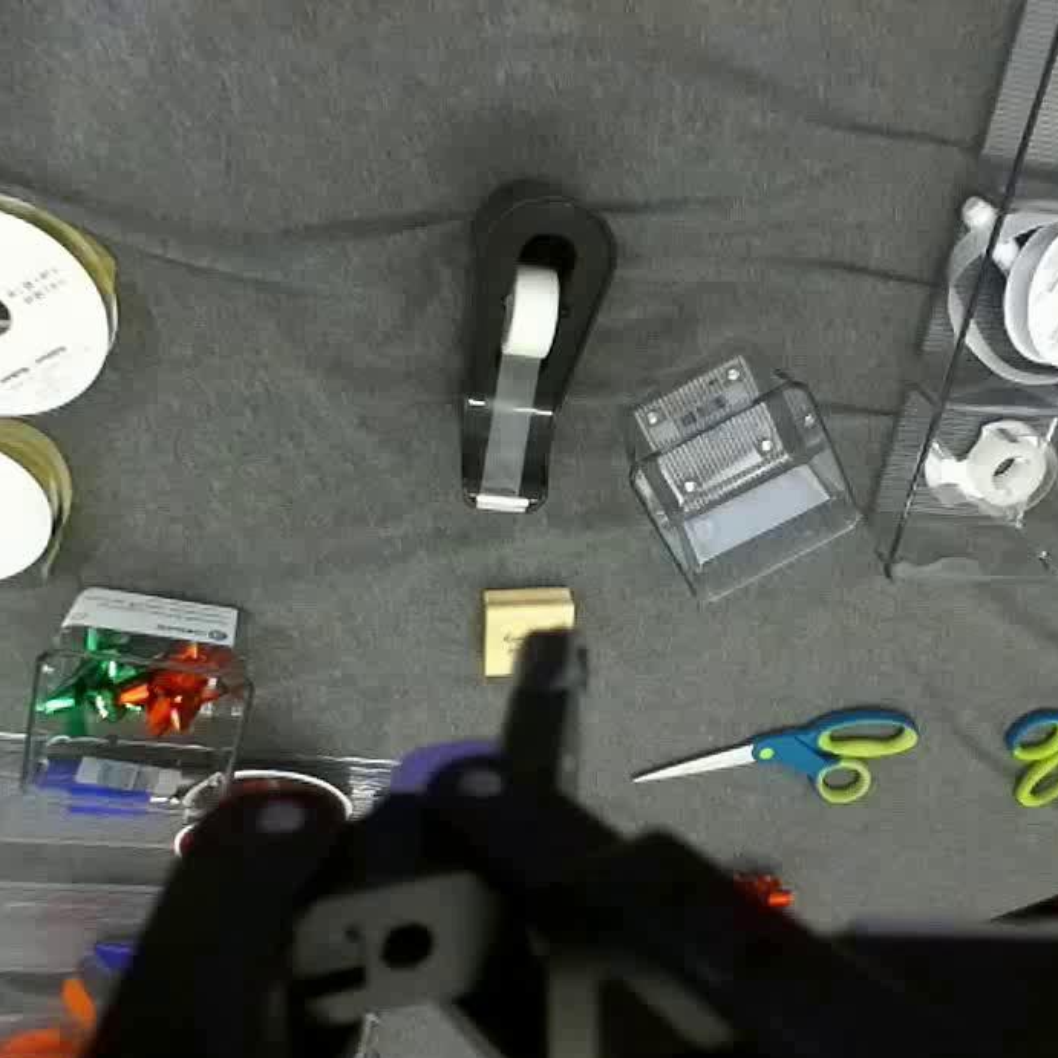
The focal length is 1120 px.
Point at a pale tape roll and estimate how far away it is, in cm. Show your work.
Position in the image: (538, 285)
Endpoints: (526, 358), (539, 267)
Span in the image = √((539 - 526)² + (358 - 267)²) = 92 px
Real span ≈ 4.3 cm
Depth = focal length × real span / span in the image = 1120 × 4.3 / 92 = 52.3 cm
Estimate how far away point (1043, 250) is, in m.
0.620
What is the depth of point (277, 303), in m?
0.566
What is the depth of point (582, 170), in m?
0.563
